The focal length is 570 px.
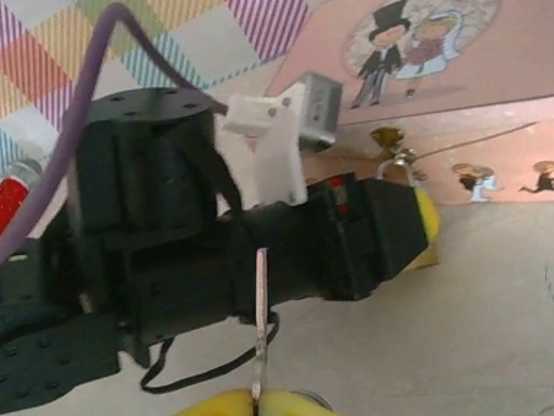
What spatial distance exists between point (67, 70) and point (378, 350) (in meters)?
0.619

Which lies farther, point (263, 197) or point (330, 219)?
point (263, 197)

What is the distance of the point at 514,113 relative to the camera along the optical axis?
1.051ft

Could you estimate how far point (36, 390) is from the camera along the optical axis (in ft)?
0.796

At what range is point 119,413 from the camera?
430 millimetres

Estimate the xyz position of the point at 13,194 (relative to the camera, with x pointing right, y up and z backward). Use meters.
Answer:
(-0.362, 0.018, -0.760)

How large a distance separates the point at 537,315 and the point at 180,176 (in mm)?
215

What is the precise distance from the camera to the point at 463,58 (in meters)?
0.365

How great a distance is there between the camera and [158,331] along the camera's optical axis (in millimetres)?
268

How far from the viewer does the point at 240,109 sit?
34.1 centimetres

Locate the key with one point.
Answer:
(259, 299)

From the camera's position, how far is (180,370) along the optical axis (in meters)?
0.430

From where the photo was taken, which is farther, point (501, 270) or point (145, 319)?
point (501, 270)

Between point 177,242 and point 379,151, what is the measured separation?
0.168m

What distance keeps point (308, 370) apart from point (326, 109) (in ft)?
0.551

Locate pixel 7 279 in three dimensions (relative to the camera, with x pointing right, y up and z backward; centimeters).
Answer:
(-11.6, -3.1, -23.8)

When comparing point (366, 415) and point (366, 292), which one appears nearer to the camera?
point (366, 292)

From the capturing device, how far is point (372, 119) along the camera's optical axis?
0.370 metres
